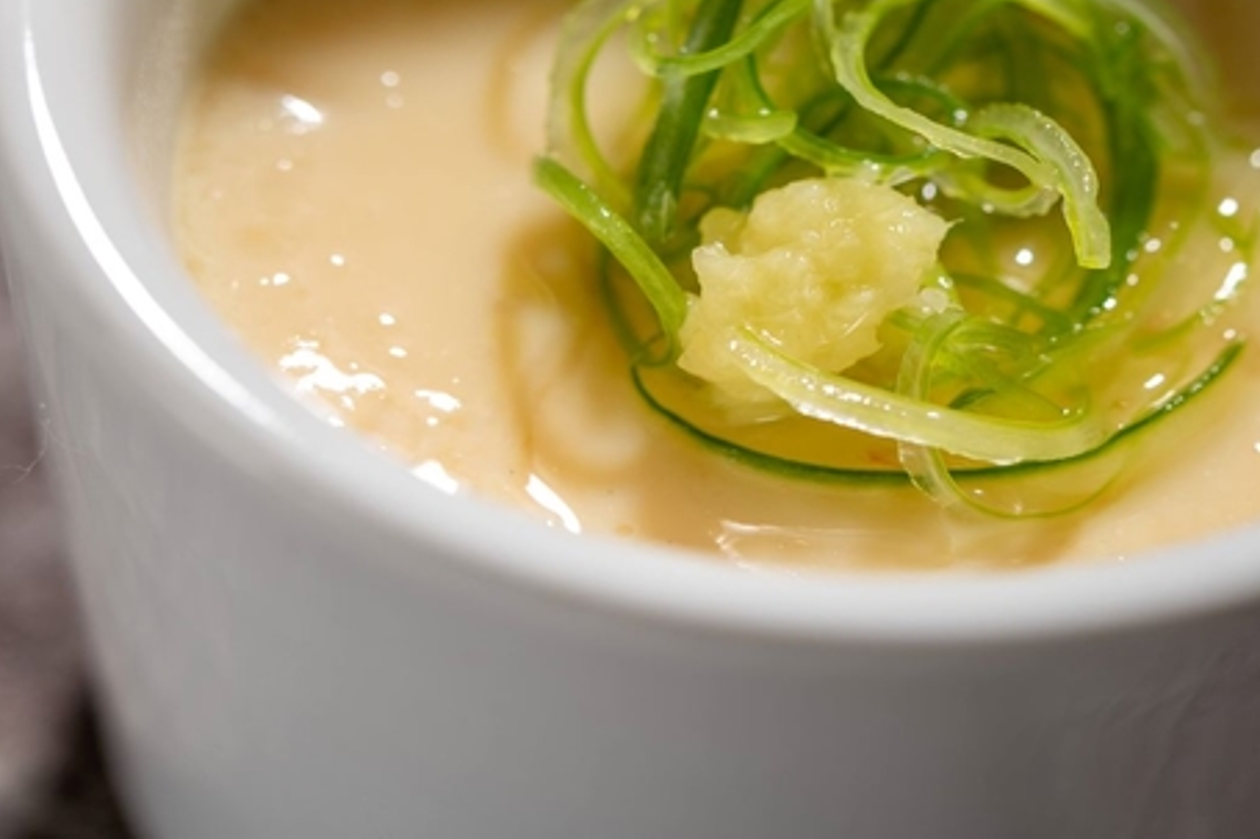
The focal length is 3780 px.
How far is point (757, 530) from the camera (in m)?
0.172
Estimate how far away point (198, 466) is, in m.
0.151
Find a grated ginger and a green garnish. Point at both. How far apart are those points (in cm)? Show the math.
Grated ginger: pixel (810, 275), depth ≈ 17.1 cm
Green garnish: pixel (901, 134), depth ≈ 18.5 cm
Difference in the image plane ≈ 0.7 cm
Depth difference = 18.5 - 17.1 = 1.4 cm
Distance = sqrt(difference in the image plane^2 + depth difference^2) = sqrt(0.7^2 + 1.4^2) = 1.6 cm
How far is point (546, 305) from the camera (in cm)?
18.1
